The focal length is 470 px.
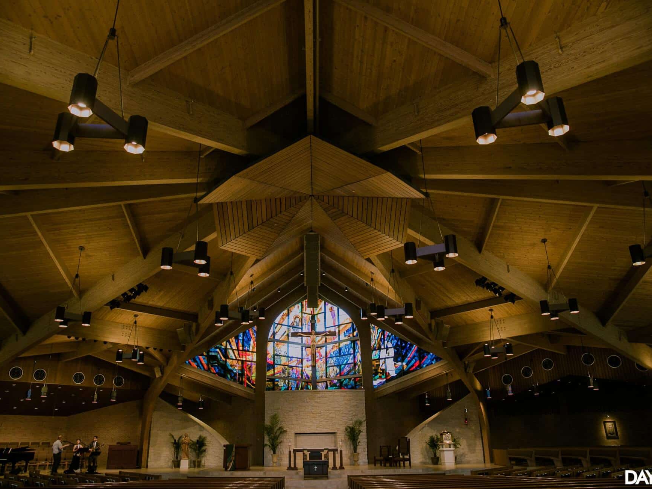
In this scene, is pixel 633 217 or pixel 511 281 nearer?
pixel 633 217

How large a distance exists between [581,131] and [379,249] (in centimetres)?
469

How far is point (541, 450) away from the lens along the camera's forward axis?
17.3 metres

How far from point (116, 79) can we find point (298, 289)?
17.7 meters

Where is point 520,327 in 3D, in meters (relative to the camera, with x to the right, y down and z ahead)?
(5.77, 2.46, 14.10)

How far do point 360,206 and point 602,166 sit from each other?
4.18 metres

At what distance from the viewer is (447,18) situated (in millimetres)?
5789

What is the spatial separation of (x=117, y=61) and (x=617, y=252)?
10182 millimetres

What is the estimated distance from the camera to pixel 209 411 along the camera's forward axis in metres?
21.6

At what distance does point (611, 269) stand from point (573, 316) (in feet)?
4.89

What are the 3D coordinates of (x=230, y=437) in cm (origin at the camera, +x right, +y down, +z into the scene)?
(-429, 864, 2085)

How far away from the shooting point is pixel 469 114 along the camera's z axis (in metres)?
6.20

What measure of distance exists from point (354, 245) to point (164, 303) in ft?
23.3

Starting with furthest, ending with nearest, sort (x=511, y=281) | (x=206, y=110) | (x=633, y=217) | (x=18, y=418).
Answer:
(x=18, y=418), (x=511, y=281), (x=633, y=217), (x=206, y=110)

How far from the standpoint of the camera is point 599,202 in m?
7.92

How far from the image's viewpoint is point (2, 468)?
15748 millimetres

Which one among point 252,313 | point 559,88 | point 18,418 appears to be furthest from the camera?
point 18,418

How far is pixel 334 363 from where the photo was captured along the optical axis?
72.9 feet

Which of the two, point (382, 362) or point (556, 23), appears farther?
point (382, 362)

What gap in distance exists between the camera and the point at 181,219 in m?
10.6

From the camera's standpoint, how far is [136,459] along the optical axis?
714 inches

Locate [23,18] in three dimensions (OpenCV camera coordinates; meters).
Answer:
(-3.19, -2.38, 4.83)

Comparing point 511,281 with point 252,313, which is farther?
point 252,313
